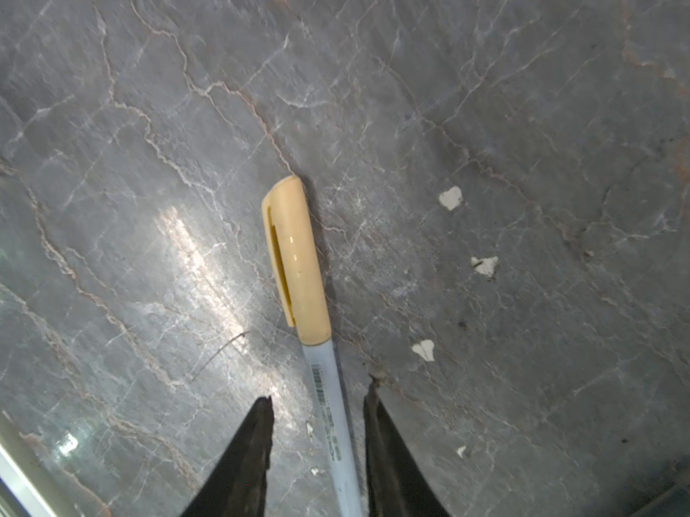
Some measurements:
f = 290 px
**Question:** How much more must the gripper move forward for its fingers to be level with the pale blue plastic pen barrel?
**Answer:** 1.7 cm

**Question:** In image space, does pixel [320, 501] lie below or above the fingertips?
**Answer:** Below

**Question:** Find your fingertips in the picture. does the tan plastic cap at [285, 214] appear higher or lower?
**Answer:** Higher

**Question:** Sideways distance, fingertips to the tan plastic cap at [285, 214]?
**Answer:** Left: 0.9 cm

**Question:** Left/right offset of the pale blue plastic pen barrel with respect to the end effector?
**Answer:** Right: 0.7 cm

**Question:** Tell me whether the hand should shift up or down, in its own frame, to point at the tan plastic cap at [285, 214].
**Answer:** Up

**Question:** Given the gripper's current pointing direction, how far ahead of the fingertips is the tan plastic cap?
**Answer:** 3.5 cm

